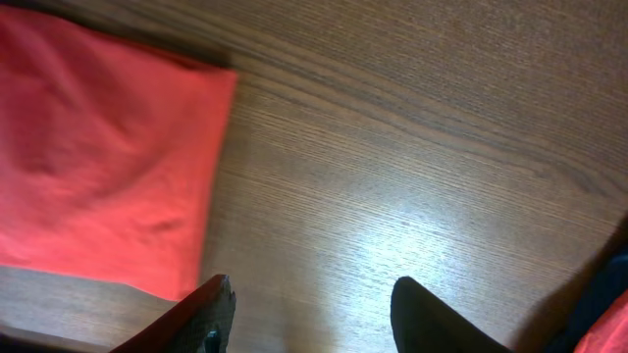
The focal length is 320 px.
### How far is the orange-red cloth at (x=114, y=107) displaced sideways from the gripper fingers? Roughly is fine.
left 14 cm

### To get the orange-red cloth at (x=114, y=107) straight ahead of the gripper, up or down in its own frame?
up

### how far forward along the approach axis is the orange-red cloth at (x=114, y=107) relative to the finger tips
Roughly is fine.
15 cm

